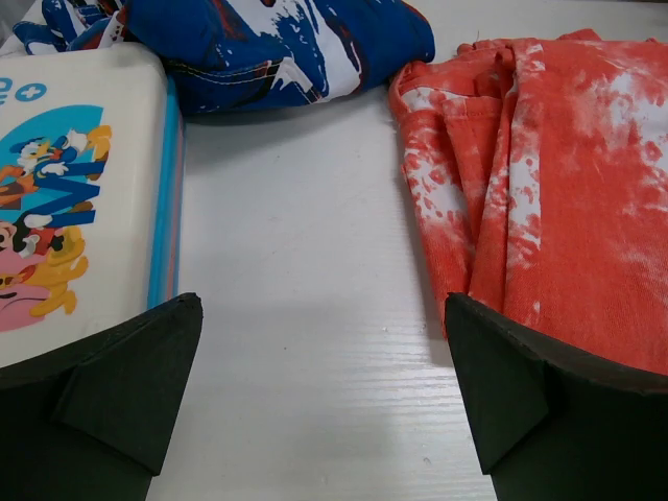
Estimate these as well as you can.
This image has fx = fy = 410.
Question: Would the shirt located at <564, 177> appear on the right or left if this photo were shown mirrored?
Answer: left

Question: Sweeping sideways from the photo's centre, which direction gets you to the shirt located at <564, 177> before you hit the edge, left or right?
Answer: right

